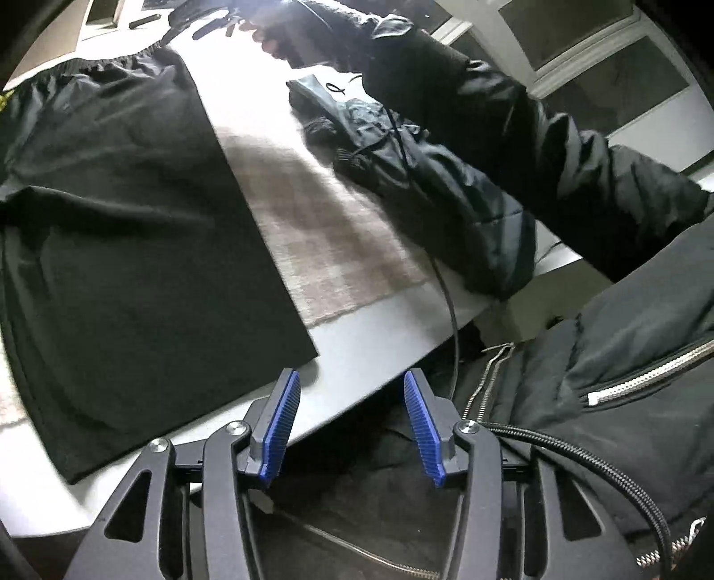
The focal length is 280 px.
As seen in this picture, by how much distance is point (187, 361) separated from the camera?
0.422ft

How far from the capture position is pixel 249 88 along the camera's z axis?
23.7 cm

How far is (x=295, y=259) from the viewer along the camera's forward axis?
20.9 centimetres

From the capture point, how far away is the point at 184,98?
17.5 cm

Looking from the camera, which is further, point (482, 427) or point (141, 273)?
point (141, 273)

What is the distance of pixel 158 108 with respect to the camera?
0.153 meters

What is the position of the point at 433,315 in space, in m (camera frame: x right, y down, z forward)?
(0.086, 0.014, 0.287)

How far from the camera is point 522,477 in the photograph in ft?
0.205

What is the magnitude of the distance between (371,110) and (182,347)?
310 millimetres

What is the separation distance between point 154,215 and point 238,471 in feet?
0.528

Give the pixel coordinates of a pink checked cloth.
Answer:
(330, 250)

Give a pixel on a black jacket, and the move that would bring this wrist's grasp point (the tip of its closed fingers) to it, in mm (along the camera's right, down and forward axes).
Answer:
[429, 188], offset (80, -156, 136)

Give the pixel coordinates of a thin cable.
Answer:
(450, 304)

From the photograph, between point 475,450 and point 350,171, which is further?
point 350,171

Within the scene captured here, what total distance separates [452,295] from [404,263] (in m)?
0.083

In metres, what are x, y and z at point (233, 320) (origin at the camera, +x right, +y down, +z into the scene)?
(-0.072, 0.010, 0.153)

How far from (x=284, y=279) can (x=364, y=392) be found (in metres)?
0.106

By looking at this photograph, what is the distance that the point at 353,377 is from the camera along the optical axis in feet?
0.683

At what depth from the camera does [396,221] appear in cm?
29.7
